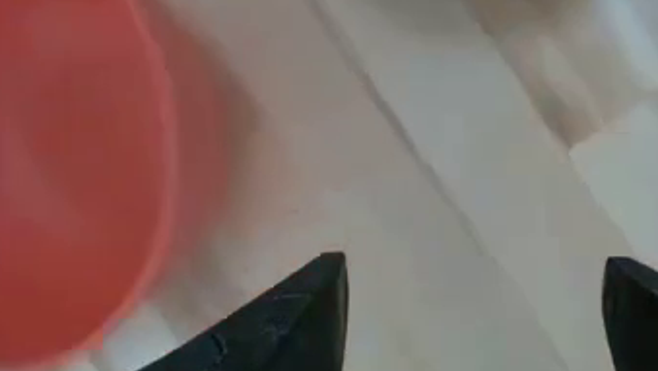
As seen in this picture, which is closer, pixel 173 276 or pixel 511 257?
pixel 511 257

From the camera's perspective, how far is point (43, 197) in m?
0.273

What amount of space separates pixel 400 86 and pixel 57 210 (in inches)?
5.83

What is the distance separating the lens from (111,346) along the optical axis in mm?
289

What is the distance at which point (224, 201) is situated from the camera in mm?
258

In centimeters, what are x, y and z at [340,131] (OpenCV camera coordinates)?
(0.5, -2.1, 23.9)

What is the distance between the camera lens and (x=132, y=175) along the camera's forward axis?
26.0cm

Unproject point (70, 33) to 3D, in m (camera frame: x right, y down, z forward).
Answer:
(-0.099, -0.059, 0.261)

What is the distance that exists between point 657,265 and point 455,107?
89 mm

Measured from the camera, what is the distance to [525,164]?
216 mm

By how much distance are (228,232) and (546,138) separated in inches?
5.12

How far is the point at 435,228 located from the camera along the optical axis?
9.06 inches

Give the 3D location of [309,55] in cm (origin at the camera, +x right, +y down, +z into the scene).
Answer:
(-0.6, -4.9, 24.0)

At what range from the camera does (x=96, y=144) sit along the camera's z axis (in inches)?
10.50

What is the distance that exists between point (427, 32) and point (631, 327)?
156 mm

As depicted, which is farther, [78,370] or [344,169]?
[78,370]

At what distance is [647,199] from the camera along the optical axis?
202mm

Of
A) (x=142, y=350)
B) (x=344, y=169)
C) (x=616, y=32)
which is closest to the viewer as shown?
(x=616, y=32)

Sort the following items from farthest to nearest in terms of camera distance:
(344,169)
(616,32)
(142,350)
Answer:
(142,350) → (344,169) → (616,32)

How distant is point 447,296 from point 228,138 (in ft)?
0.346

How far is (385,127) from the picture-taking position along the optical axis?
9.16 inches

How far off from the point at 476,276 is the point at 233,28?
0.436ft
